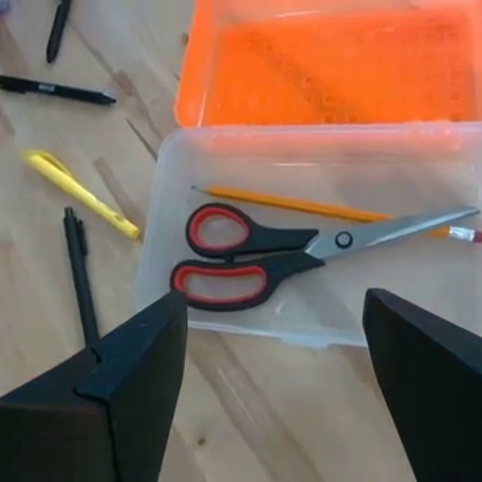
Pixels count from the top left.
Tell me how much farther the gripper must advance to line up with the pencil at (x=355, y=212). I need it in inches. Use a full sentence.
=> Counting only the direction the gripper points, the pencil at (x=355, y=212) is ahead of the jaw tips by 7.0 in.
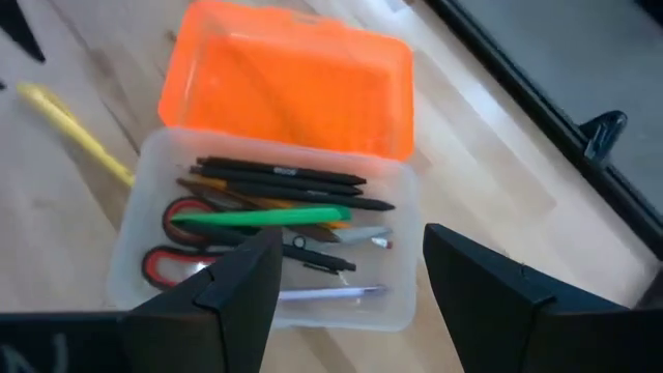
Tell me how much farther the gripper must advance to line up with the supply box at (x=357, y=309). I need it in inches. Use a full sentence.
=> Counting only the direction the gripper points, the supply box at (x=357, y=309) is ahead of the jaw tips by 5.0 in.
